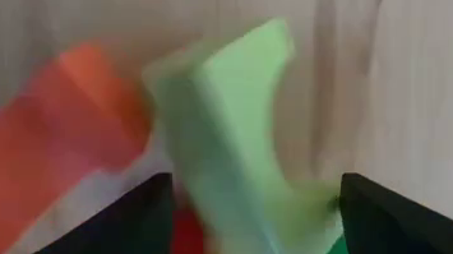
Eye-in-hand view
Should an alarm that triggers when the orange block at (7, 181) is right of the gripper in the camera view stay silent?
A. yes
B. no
A
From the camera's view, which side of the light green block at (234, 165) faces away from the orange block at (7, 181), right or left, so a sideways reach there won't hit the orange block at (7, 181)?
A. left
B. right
B
